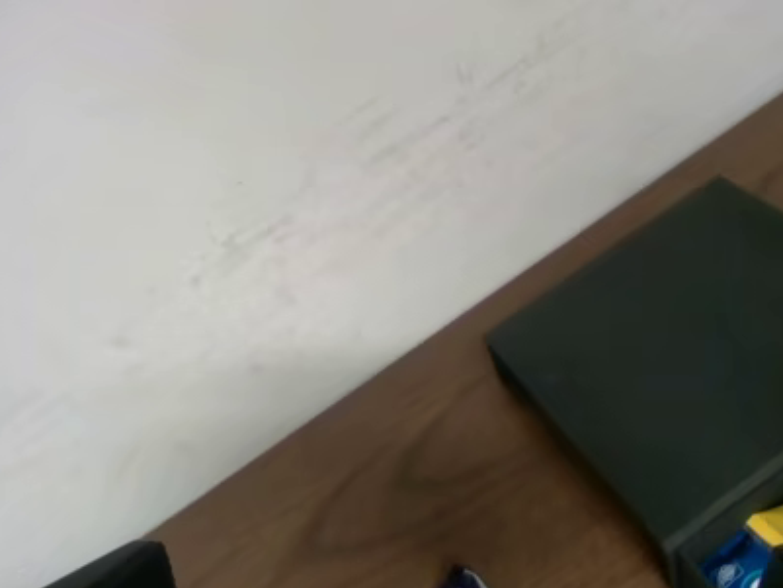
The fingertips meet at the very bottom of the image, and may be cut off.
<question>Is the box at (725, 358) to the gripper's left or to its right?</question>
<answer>right</answer>
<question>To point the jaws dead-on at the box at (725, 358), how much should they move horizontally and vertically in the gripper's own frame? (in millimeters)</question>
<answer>right 150, then down 88</answer>
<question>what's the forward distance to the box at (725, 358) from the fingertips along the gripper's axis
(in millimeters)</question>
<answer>250</answer>
